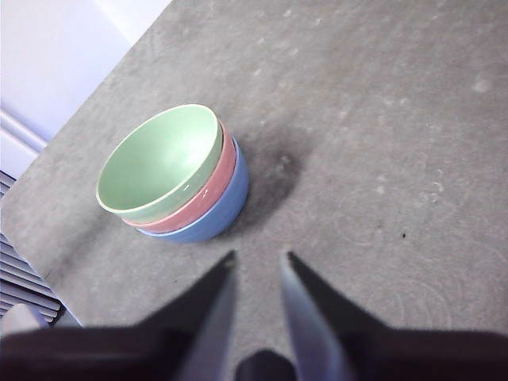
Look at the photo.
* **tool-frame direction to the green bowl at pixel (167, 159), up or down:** down
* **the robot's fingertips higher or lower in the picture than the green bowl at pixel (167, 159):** lower
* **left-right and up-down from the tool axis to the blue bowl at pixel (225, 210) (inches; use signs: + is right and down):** -1, 3
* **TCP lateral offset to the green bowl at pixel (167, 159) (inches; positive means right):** -5
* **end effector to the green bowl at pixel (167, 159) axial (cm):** 32
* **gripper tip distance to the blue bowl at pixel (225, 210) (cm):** 24
